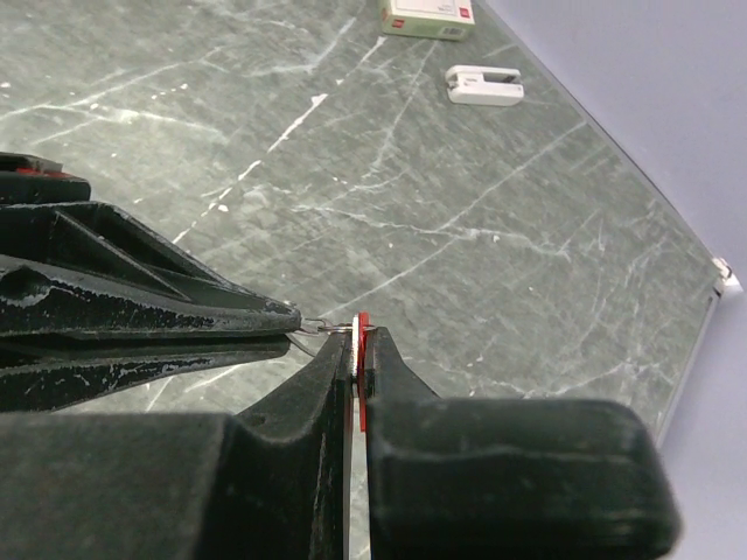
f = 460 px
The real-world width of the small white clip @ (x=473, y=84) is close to 4.4 cm.
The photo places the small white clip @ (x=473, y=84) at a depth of 55.3 cm.
